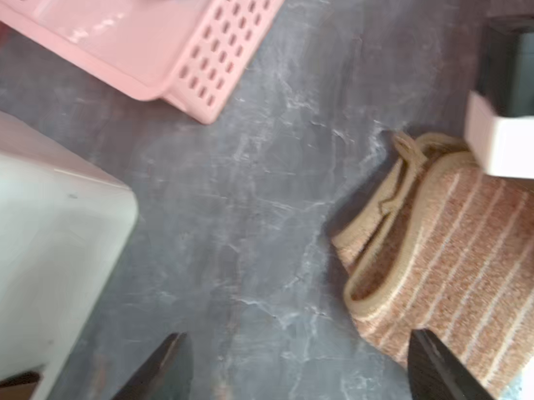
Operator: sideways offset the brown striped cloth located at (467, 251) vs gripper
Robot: I'd say 4 inches right.
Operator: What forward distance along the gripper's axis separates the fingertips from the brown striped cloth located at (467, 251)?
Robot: 4 inches from the fingertips.
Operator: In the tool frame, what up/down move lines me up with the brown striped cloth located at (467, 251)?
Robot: It's 2 inches down in the gripper's frame.
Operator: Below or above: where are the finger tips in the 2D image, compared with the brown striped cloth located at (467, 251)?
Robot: In the 2D image, the finger tips are below the brown striped cloth located at (467, 251).
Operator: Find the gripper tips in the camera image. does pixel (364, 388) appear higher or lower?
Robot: In the camera image, pixel (364, 388) appears lower than the gripper tips.
